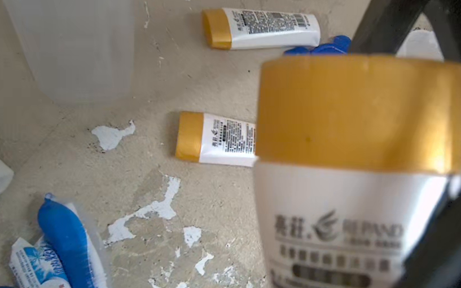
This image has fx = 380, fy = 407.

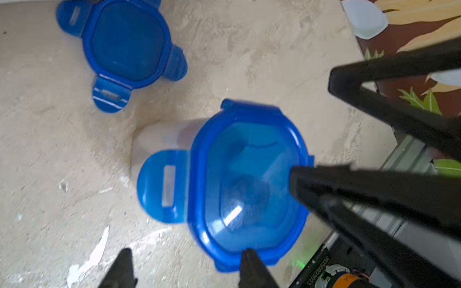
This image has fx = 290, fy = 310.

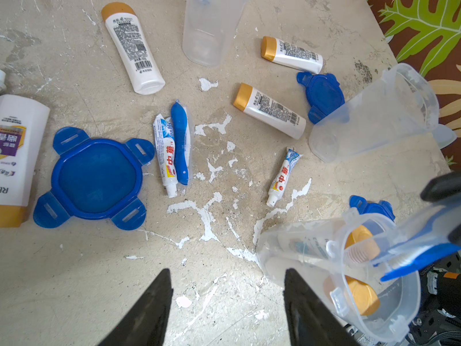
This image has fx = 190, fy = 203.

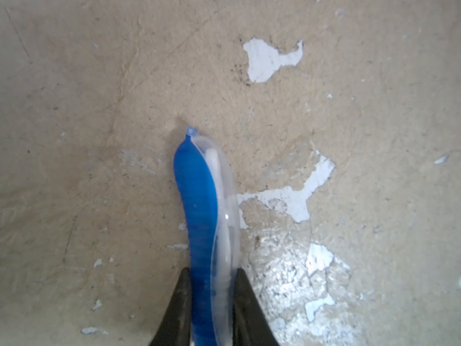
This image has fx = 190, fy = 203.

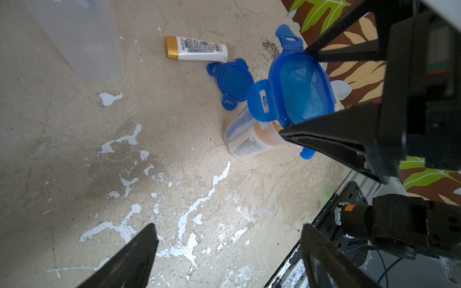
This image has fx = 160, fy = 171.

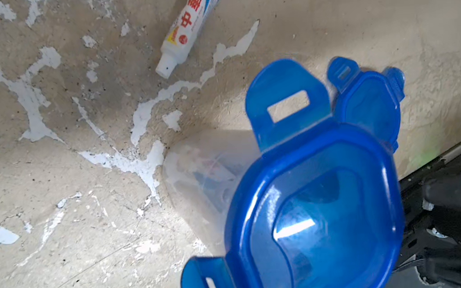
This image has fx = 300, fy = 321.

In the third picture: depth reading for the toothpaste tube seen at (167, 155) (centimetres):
23.3
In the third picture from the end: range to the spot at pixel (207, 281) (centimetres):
8.6
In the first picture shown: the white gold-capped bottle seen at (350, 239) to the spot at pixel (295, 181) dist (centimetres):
1.3
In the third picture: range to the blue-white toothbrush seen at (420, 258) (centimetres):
12.0
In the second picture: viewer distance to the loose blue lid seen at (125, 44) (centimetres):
25.5
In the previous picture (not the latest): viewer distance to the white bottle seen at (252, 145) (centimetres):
23.8
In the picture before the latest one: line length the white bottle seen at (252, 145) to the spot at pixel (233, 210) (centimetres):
12.0
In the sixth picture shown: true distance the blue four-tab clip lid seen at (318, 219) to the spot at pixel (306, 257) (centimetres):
1.4
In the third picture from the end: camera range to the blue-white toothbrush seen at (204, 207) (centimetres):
8.5
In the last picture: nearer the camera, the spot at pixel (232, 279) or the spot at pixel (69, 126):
spot at pixel (232, 279)
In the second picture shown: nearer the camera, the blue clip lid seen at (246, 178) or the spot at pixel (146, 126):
blue clip lid seen at (246, 178)
